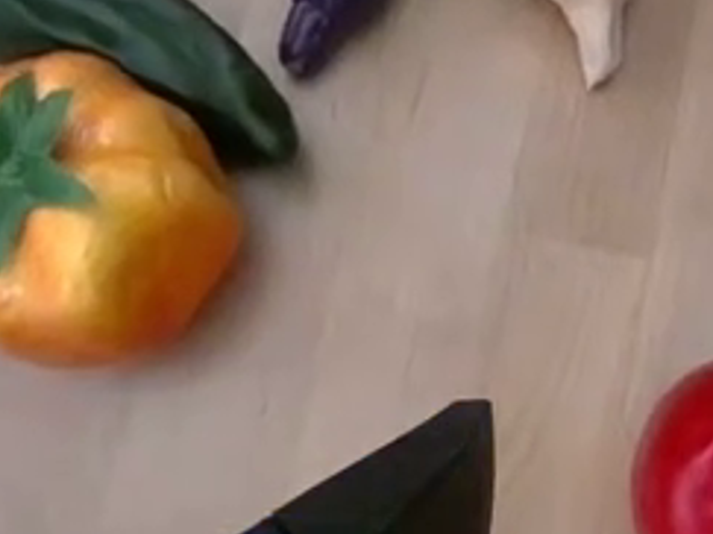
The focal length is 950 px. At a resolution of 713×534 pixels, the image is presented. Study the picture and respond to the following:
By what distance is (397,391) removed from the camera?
0.981 feet

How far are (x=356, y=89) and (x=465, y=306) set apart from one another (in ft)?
0.263

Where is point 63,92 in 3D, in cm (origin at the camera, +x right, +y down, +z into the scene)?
(-7.0, -4.3, 26.2)

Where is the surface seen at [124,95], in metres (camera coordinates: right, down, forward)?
(-0.057, -0.044, 0.268)

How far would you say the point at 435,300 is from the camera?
30.4 centimetres

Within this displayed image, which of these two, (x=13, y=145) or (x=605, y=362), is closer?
(x=13, y=145)

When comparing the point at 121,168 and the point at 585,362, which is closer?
the point at 121,168

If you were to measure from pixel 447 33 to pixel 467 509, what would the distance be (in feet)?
0.825

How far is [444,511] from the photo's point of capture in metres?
0.086

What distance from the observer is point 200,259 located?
26.7 cm

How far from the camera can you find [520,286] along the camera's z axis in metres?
0.303

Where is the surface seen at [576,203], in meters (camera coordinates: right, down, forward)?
(0.072, -0.021, 0.308)

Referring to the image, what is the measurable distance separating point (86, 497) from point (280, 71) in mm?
142

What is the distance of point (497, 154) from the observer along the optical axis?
1.029 ft

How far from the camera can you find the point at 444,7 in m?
0.326

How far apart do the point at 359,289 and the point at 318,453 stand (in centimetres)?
5.2

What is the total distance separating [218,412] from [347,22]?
12.6 cm

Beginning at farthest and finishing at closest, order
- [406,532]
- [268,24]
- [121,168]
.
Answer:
[268,24] → [121,168] → [406,532]

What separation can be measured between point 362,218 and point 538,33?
3.47 inches

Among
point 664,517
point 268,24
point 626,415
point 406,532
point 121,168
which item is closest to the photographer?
point 406,532

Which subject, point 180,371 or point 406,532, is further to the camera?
point 180,371

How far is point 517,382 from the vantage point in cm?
29.7

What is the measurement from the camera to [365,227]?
1.020 ft
